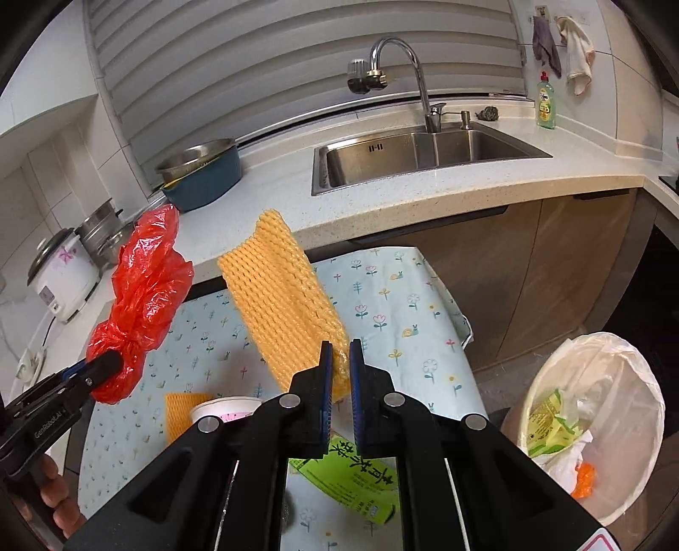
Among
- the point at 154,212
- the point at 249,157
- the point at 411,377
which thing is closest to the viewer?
the point at 154,212

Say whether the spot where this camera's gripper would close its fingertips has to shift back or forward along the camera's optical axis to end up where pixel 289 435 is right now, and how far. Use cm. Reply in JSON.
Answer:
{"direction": "back", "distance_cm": 6.3}

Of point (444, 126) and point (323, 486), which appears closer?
point (323, 486)

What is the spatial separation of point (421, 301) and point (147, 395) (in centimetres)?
44.6

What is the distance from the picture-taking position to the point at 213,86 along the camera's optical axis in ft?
2.10

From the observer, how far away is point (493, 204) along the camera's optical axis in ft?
1.24

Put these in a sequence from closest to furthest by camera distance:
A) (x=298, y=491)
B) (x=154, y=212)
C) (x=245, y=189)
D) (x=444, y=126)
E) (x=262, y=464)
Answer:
(x=262, y=464), (x=154, y=212), (x=298, y=491), (x=245, y=189), (x=444, y=126)

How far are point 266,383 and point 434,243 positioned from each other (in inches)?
14.04

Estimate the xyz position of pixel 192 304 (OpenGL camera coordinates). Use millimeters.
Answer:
(-291, -38, -457)

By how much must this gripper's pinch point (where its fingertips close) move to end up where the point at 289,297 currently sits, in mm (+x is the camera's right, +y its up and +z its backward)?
(-34, 28, -37)

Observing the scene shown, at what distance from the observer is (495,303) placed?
586 millimetres

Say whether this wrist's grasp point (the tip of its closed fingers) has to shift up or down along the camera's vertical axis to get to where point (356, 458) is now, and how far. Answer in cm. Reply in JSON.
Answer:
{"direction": "down", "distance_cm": 11.1}

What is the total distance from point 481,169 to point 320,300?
0.44 metres

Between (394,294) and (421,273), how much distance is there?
5.3 centimetres

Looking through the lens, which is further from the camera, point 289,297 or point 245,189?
point 245,189

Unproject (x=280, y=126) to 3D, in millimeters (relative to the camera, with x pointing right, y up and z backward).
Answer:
(-215, 560, -793)

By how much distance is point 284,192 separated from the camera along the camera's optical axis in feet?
1.76

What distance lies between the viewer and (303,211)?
0.44 metres

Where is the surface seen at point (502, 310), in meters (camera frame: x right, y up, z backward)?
(0.433, -0.070, -0.609)

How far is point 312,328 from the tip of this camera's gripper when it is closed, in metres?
0.03

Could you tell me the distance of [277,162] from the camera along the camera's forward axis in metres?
0.77

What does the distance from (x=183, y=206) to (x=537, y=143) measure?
1.03 meters

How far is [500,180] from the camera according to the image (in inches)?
14.48

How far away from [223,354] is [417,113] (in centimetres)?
92.0

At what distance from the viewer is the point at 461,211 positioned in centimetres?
38.8

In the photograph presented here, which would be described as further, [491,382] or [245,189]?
[491,382]

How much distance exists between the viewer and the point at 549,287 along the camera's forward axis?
1.875 ft
